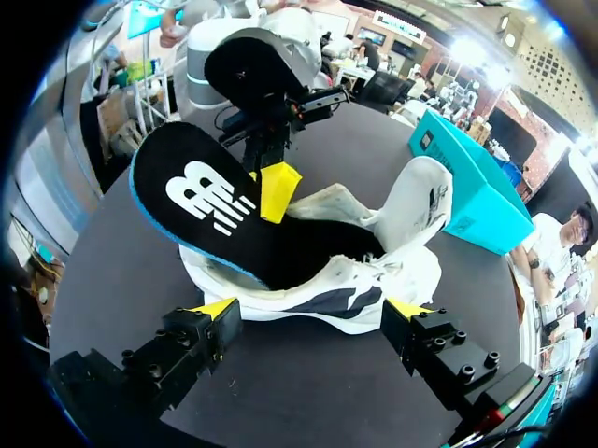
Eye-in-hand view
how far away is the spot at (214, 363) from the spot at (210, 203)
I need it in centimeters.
7.9 centimeters

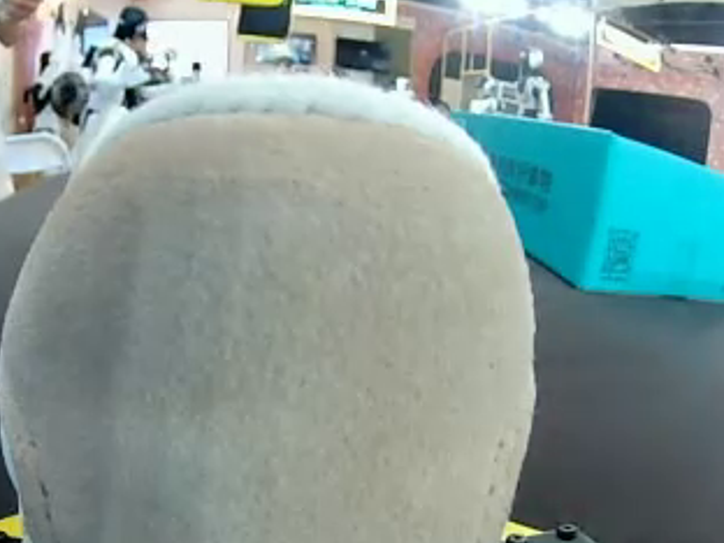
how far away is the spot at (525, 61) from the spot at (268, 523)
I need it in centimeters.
490.5 centimeters

